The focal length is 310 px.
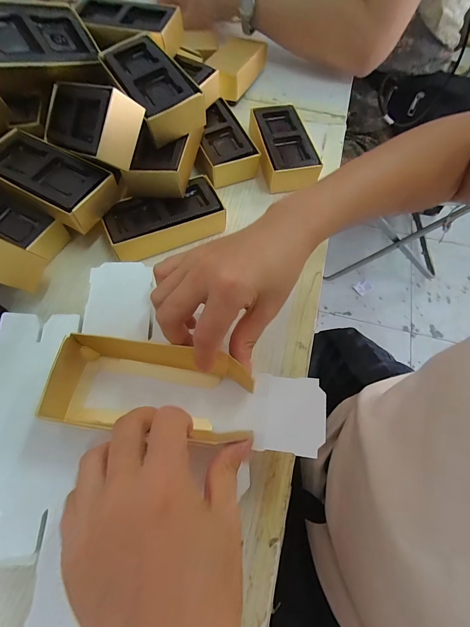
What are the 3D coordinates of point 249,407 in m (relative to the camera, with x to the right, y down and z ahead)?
(0.010, 0.067, 0.220)

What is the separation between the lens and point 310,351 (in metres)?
0.279

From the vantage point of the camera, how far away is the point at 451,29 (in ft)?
1.719

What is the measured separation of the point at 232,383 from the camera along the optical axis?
22.9 centimetres

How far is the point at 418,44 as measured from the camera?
535 mm

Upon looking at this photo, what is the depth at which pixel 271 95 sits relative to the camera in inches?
17.20

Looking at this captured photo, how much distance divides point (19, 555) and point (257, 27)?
654 millimetres

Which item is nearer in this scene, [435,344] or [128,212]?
[128,212]

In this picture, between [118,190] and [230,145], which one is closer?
[118,190]

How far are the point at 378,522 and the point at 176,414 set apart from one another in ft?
0.595

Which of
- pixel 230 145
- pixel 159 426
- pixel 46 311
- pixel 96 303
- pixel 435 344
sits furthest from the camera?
pixel 435 344

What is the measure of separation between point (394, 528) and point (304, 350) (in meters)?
0.140

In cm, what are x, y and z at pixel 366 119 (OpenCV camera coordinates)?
(27.7, -40.9, 65.1)

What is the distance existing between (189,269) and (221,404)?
0.327 feet

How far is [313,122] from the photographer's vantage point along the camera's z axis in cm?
41.9

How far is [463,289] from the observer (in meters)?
1.150

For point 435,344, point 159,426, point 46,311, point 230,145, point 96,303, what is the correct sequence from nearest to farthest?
point 159,426, point 96,303, point 46,311, point 230,145, point 435,344

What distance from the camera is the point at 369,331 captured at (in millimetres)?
1095

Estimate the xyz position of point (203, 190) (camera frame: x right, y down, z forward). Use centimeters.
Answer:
(-3.2, -12.7, 31.8)

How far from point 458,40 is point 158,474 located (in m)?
0.822

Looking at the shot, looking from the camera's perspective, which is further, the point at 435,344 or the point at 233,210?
the point at 435,344

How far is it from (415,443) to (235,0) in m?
0.637

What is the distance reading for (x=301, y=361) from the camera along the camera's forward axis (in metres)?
0.274
